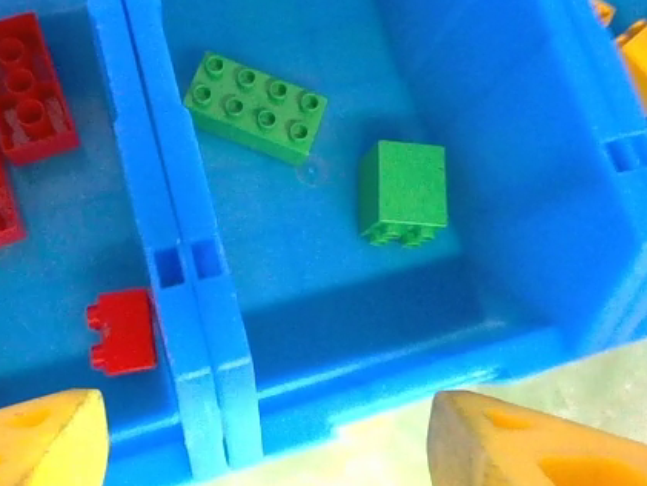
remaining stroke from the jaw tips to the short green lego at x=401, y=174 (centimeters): 17.4
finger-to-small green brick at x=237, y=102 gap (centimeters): 19.9
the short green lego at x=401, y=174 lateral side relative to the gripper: right
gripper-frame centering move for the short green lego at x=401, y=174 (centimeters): right 5.9, down 5.3
